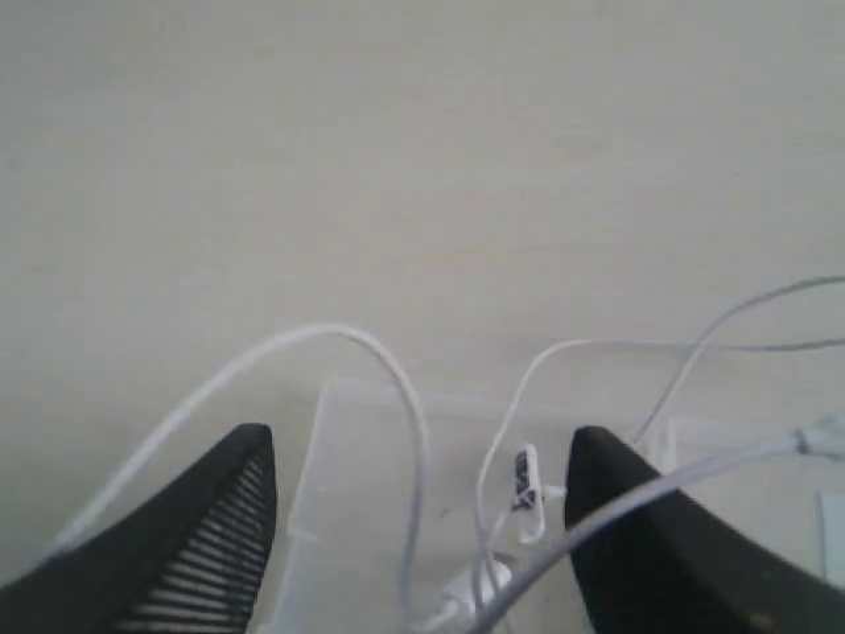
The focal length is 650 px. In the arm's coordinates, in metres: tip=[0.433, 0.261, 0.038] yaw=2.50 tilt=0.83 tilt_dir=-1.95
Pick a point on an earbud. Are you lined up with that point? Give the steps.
Earbud: at (526, 492)
Going straight down, the gripper lands at: (479, 510)
Offset right in the image ≈ 0.012 m
Offset up in the image ≈ 0.005 m
Image right, in the arm's axes = (cos(yaw), sin(yaw)) = (cos(2.50), sin(2.50)) = (-0.801, 0.598)
Image up, in the arm's axes = (-sin(yaw), cos(yaw)) = (-0.598, -0.801)
Move = offset right × image right + offset up × image up = 0.012 × (-0.801, 0.598) + 0.005 × (-0.598, -0.801) = (-0.013, 0.003) m
Goal = tip + move = (0.433, 0.261) + (-0.013, 0.003) = (0.420, 0.264) m
Distance to move = √((-0.013)² + 0.003²) = 0.013 m
Lined up (within 0.02 m)? 0.013 < 0.02, so yes
